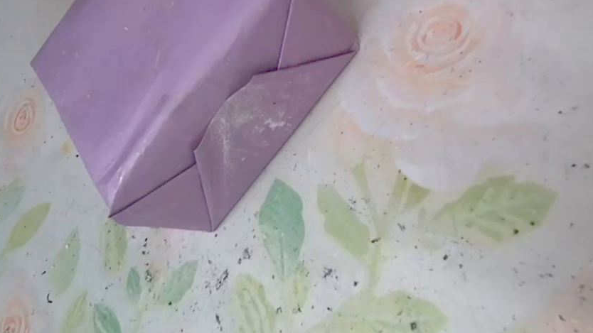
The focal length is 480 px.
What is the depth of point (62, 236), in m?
0.367
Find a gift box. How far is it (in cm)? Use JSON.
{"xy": [185, 64], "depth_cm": 22.2}
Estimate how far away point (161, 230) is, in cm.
31.8
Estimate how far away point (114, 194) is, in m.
0.227
